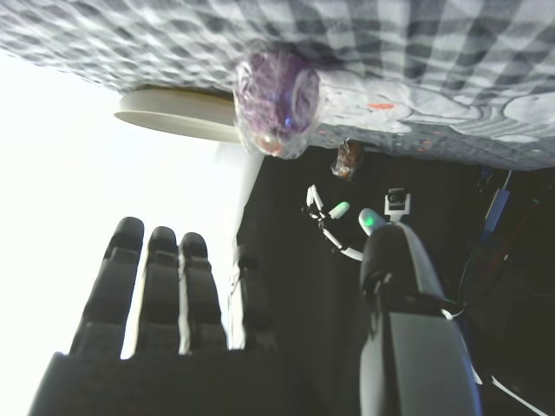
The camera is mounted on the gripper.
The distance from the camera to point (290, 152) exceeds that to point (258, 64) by 45 mm.
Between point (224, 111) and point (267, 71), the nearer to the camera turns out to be point (267, 71).
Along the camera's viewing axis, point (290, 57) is 126 mm out.
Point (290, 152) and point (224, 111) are 116 mm apart.
